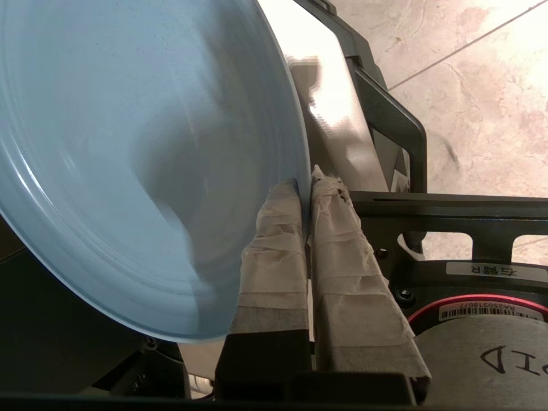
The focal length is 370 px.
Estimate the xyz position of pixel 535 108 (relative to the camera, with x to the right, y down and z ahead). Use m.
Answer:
(0.376, -0.139, 0.520)

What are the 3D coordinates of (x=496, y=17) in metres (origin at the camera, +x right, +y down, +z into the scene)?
(0.304, -0.255, 0.492)

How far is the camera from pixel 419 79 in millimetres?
562

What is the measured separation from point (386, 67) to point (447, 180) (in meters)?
0.213

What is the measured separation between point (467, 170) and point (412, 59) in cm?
19.9

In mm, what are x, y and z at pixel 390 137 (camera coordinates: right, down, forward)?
(129, -75, 401)

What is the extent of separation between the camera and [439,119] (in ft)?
1.889

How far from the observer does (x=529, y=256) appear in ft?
2.034

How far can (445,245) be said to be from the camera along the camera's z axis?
674 mm

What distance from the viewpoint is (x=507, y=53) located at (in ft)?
1.657

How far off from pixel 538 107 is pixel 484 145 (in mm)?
84

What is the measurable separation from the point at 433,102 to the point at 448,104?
0.022 metres

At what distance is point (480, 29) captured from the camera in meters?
0.505

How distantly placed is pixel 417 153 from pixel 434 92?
0.719 feet

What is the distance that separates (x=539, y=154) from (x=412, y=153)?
28.5 cm

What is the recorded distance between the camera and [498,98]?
53.3cm

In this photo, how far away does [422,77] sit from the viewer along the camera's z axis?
56.0 centimetres

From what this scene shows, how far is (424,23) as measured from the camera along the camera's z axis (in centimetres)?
52.7
